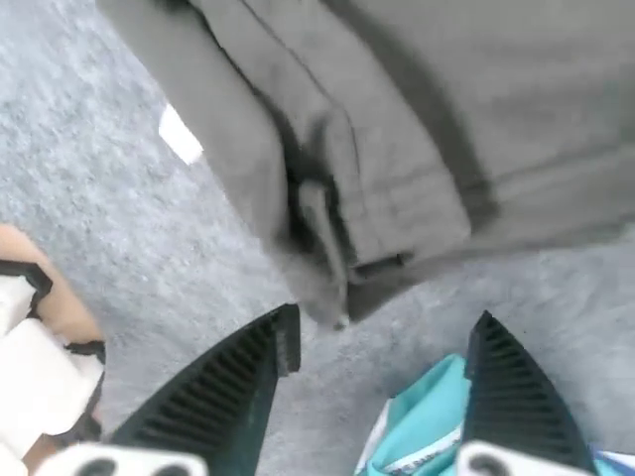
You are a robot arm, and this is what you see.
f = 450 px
[request] Need depth of the spot at (274,189) from the camera. (Unit: centimeters) Just the number.
[reply] 18.1
[request] Guess how far the spot at (168,163) is from the lens. (Unit: centimeters) Just the number.
[reply] 18.7
[request] What depth would a depth sensor at the camera report for the spot at (395,170) (centimeters)? Just the number.
[reply] 17.3
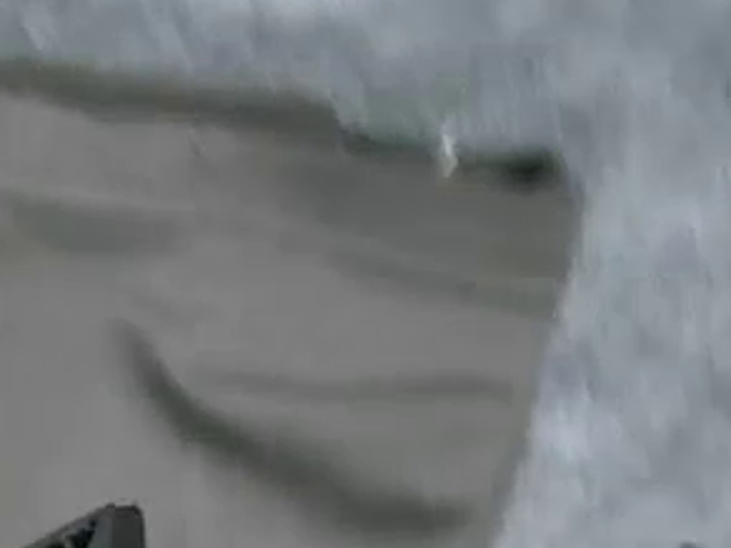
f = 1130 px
[request] Need depth of the spot at (239,78) from the camera. (Unit: centimeters) Just the number.
[reply] 21.8
[request] Guess how far the spot at (151,494) is from the lens. (Unit: centimeters) Just the number.
[reply] 22.2
[request] What depth would a depth sensor at the camera report for the spot at (151,384) (centimeters)? Just the number.
[reply] 22.2
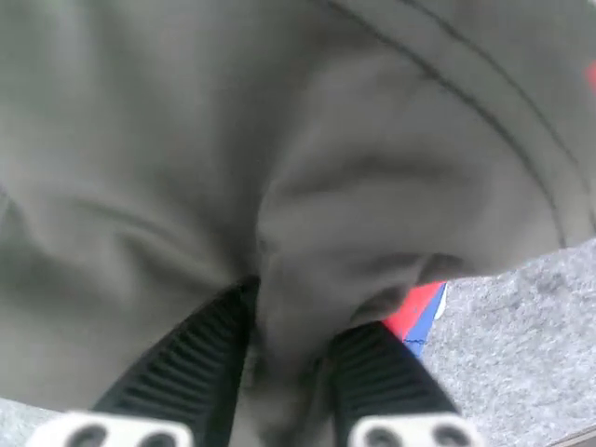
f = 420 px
[request] Need depth of the spot at (558,368) from the camera. (Unit: centimeters) Just the number.
[reply] 22.6
[request] Guess how far the spot at (168,397) is from the lens. (Unit: centimeters) Just the number.
[reply] 8.4
[request] What depth would a depth sensor at the camera report for the spot at (484,418) (centimeters)? Just the number.
[reply] 23.8
